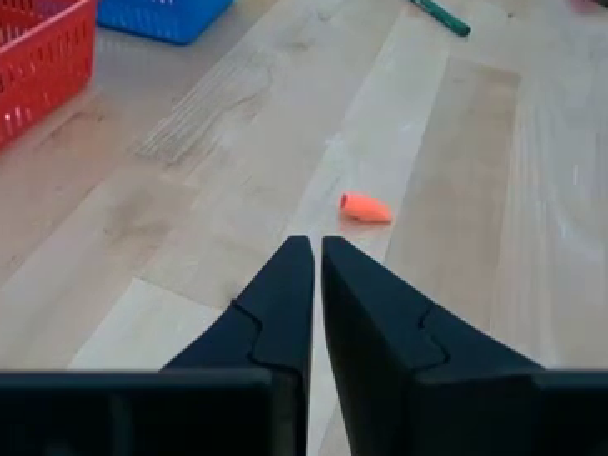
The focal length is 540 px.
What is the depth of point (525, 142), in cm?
30.7
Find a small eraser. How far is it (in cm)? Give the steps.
Position in the image: (365, 208)
Endpoints: (340, 204), (391, 214)
Size in the image = sqrt((391 - 340)**2 + (214 - 204)**2) = 52 px
Actual size ~ 2.5 cm
Depth = focal length * actual size / size in the image = 540 * 2.5 / 52 = 26.0 cm
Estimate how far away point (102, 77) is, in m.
0.337
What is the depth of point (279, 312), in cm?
7.2
